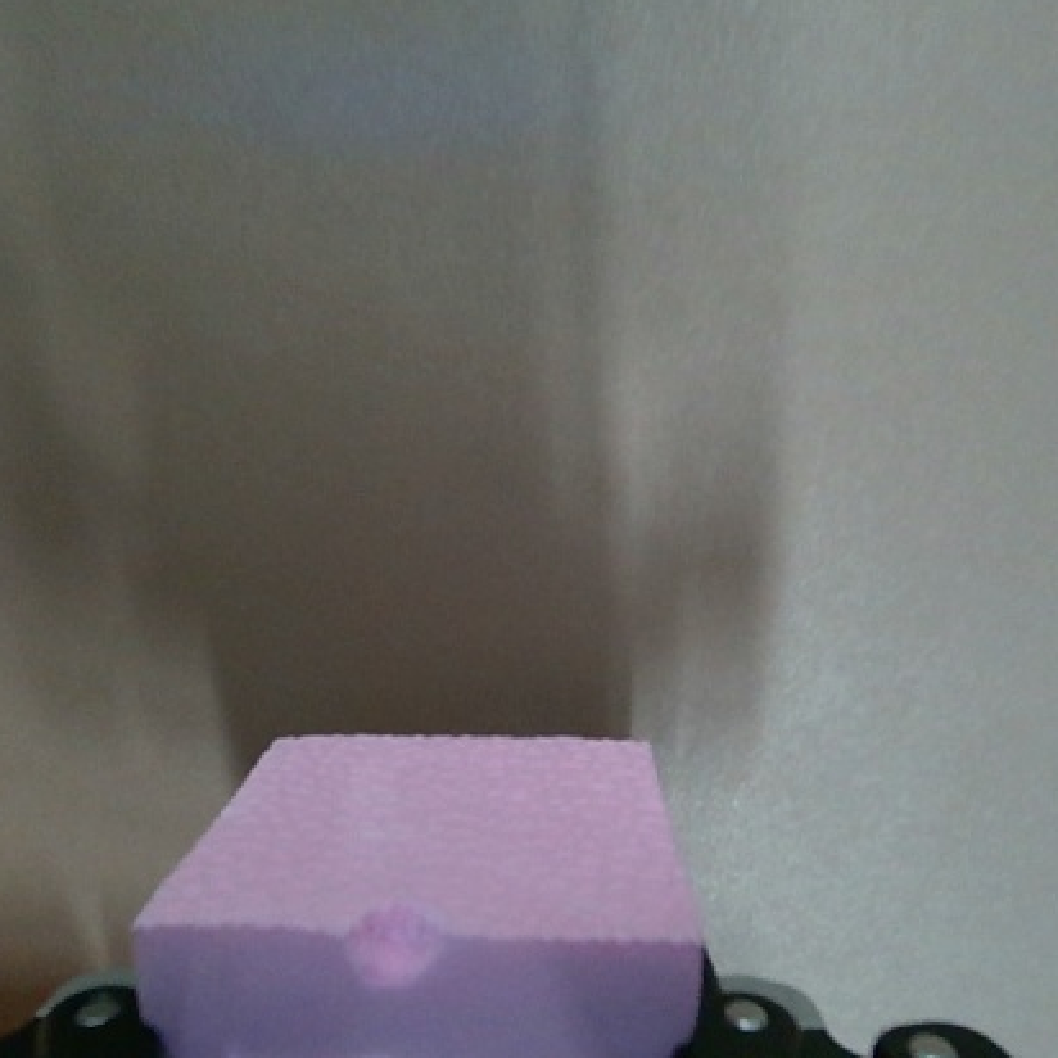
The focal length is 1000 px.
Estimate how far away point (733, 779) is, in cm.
17.9
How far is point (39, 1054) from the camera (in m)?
0.105
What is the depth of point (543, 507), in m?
0.169
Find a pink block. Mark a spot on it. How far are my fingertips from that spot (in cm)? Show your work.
Where the fingertips would meet: pixel (454, 952), depth ~ 16.4 cm
Pink block: pixel (419, 964), depth ~ 10.2 cm
Ahead = object depth - fingertip depth = 10.2 - 16.4 = -6.2 cm
Right of the fingertips ~ 0.0 cm
Down from the fingertips ~ -2.2 cm
Total distance = sqrt(ahead**2 + right**2 + down**2) = sqrt((-6.2)**2 + 0.0**2 + (-2.2)**2) = 6.6 cm
